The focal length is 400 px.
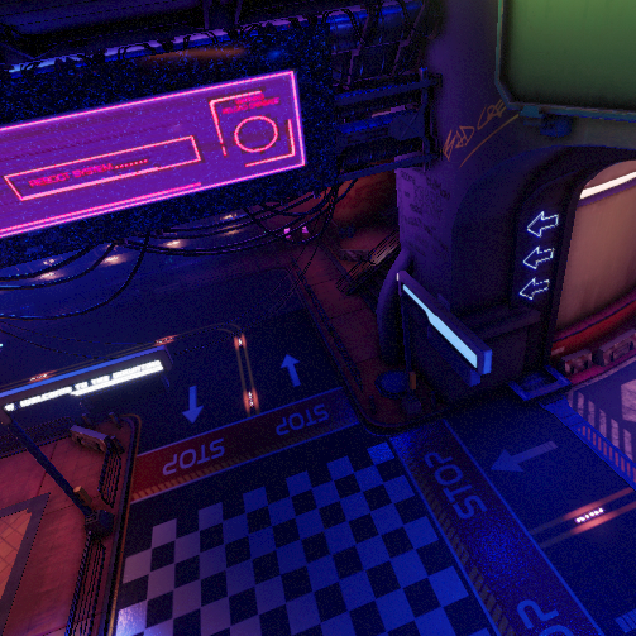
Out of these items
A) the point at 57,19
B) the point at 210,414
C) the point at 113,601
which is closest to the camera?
the point at 57,19

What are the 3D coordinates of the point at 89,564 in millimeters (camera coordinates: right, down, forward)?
(-7941, 8601, 14461)

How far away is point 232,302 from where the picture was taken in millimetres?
30742

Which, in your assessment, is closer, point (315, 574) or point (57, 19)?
point (57, 19)

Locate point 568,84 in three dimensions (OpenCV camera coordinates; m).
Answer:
(4.65, -4.33, 7.30)

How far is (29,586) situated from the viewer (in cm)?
1514

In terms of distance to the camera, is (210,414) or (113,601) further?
(210,414)

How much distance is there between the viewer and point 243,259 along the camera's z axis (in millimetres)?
36673

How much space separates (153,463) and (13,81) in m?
15.7

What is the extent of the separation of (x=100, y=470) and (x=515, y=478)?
58.9 feet

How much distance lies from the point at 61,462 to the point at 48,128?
652 inches

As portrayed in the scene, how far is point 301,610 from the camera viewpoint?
12.9m

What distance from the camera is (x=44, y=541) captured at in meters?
16.6

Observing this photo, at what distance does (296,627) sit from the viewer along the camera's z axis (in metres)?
12.5

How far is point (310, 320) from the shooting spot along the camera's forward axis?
1054 inches

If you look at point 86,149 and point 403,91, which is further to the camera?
point 403,91

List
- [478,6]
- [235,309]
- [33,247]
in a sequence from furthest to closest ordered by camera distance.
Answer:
[235,309], [33,247], [478,6]

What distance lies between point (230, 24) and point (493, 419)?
1693cm

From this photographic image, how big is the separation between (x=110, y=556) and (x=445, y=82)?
2006cm

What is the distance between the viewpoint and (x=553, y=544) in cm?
1298

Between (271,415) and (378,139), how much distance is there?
532 inches

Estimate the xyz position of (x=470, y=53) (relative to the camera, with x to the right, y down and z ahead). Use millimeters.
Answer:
(4083, -7013, 10573)

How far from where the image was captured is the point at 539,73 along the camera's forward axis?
786cm
